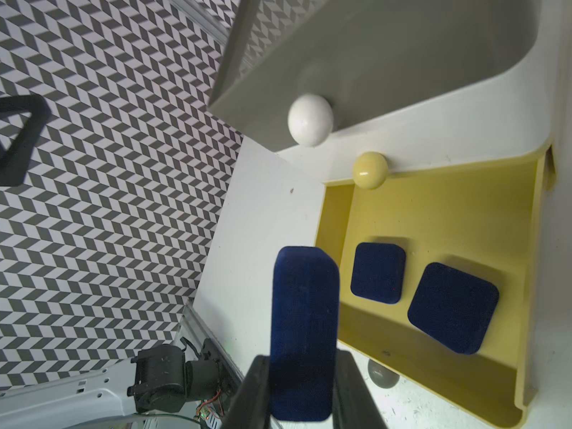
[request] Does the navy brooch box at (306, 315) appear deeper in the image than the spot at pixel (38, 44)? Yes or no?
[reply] no
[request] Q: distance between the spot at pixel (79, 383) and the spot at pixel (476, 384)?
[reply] It comes to 48.8 cm.
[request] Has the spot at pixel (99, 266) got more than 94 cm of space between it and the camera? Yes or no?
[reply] no
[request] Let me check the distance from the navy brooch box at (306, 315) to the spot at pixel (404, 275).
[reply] Around 19.8 cm.
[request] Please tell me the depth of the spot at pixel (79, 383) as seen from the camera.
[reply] 34.0 cm from the camera.
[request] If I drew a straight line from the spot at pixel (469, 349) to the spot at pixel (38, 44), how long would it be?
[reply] It's about 79.8 cm.
